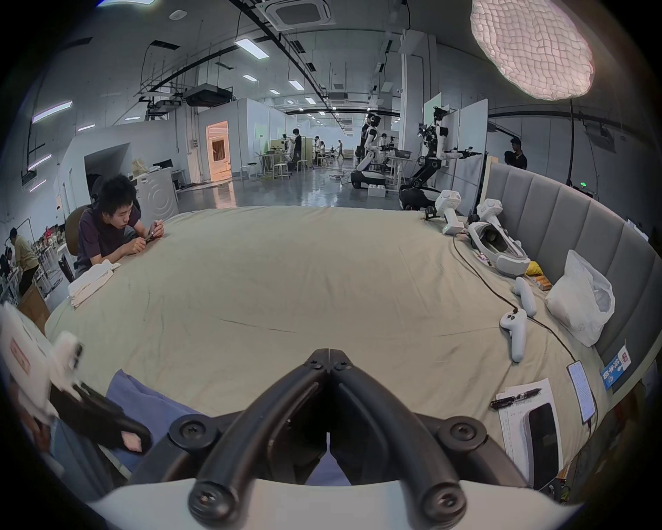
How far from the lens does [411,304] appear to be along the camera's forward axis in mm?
389

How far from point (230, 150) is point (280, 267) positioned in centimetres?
723.5

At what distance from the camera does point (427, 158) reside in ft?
6.96

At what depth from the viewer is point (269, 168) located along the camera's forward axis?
5.72 meters

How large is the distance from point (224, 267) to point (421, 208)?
243.9 cm

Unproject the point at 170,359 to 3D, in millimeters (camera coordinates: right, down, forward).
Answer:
(-287, 167, 245)

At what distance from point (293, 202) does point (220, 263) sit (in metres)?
2.73

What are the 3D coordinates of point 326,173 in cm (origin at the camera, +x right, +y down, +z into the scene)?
(-15.5, -268.3, 531.9)

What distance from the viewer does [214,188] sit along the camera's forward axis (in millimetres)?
4542

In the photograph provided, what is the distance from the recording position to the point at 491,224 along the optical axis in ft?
1.90

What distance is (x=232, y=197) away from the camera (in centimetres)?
355.1

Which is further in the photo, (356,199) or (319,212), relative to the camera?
(356,199)

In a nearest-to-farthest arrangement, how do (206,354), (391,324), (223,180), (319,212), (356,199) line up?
(206,354) < (391,324) < (319,212) < (356,199) < (223,180)

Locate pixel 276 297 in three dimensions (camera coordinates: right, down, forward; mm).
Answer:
(-116, 68, 403)

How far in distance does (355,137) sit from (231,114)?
14.181ft

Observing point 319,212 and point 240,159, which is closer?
point 319,212

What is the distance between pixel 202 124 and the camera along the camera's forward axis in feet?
15.84

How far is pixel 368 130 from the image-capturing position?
311.7cm

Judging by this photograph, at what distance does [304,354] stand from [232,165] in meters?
7.37

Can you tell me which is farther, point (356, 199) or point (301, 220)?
point (356, 199)

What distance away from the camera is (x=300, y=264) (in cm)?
51.3

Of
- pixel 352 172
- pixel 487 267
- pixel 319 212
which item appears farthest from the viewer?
pixel 352 172

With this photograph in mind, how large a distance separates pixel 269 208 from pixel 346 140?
5.95 m
